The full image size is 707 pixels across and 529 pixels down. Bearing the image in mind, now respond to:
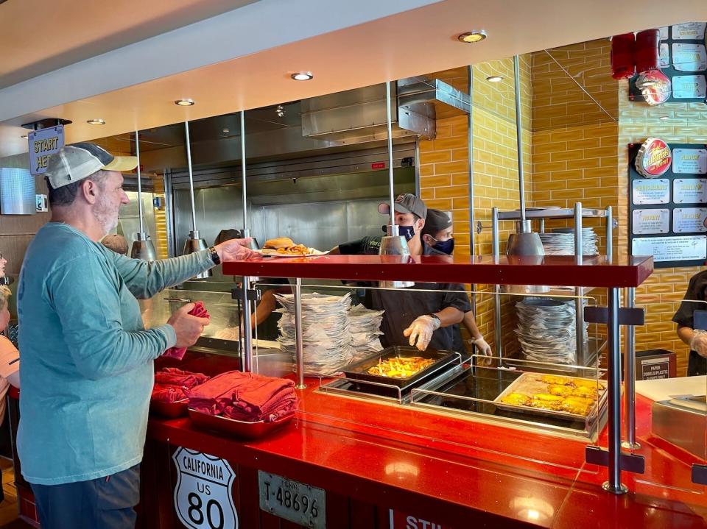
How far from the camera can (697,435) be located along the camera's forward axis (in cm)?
153

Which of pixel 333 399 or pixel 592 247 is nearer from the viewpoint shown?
pixel 333 399

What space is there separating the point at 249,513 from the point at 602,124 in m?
5.02

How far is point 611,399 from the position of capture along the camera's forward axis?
155 cm

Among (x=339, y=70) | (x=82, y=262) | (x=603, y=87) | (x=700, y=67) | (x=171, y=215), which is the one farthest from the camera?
(x=171, y=215)

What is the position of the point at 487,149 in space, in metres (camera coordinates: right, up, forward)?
(1.16, 0.99, 4.64)

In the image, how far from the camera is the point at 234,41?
1.97 metres

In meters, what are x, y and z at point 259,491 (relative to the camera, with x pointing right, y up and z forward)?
(-0.36, -0.87, 2.08)

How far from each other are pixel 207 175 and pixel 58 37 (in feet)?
11.8

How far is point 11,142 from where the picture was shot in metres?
3.50

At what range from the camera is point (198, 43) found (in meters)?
2.10

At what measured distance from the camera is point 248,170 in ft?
17.7

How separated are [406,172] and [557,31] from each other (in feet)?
9.46

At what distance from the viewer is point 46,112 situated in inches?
111

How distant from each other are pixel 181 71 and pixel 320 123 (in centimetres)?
220

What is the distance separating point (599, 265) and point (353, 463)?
1002 mm

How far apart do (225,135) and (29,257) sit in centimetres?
355

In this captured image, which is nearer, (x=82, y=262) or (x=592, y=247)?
(x=82, y=262)

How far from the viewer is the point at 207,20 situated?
2.09m

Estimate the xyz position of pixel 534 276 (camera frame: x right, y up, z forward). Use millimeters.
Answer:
(541, -35, 1613)

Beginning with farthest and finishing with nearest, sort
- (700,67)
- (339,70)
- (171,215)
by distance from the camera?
(171,215)
(700,67)
(339,70)

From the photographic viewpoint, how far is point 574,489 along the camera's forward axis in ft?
5.13

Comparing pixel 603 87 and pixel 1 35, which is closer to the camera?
pixel 1 35
